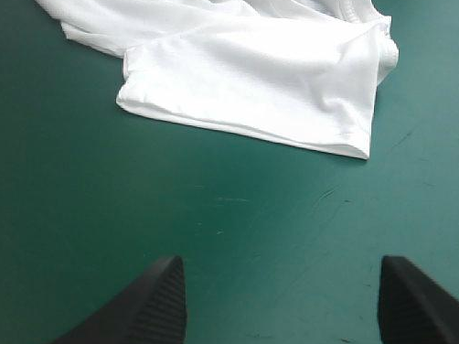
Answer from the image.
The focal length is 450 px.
in-plane offset from the gripper axis to the white T-shirt @ 272,56	left 0.004 m, up 0.030 m
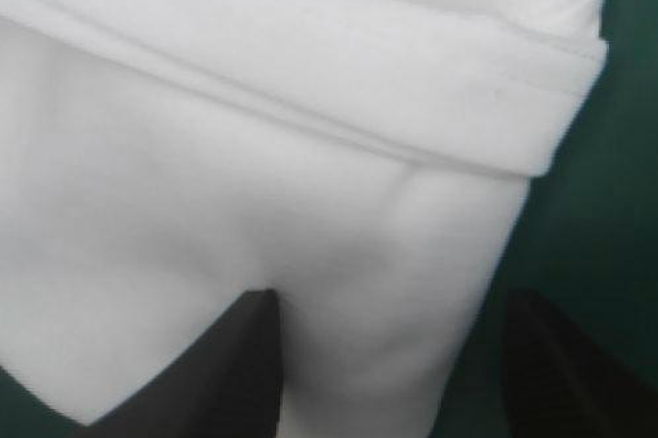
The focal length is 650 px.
in-plane offset from the gripper axis to the white T-shirt @ 299,87	left 0.015 m, up 0.047 m
